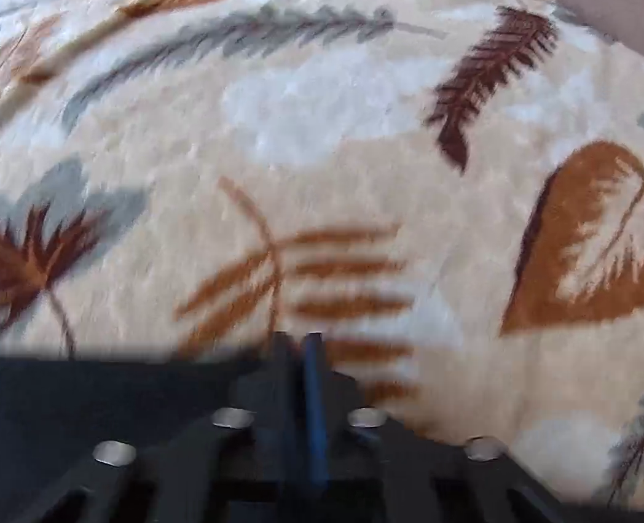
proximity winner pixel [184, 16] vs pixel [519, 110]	Pixel [519, 110].
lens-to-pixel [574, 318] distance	143 millimeters.
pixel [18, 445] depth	109 millimeters.
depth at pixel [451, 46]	211 millimeters.
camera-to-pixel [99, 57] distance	214 millimeters.
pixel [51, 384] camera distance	128 millimeters.
